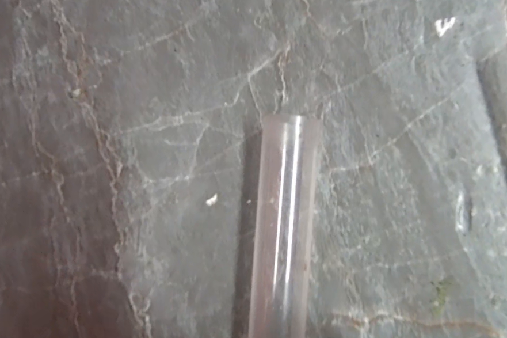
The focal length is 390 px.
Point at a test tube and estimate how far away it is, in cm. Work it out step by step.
Pixel: (291, 133)
Edge pixels: (250, 307), (306, 311)
Apparent span = sqrt((306 - 250)^2 + (311 - 307)^2) = 56 px
Physical span: about 1.6 cm
Distance from the camera = focal length * physical span / apparent span = 390 * 1.6 / 56 = 11.1 cm
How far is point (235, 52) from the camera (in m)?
0.117
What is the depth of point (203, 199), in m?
0.115
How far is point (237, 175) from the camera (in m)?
0.115
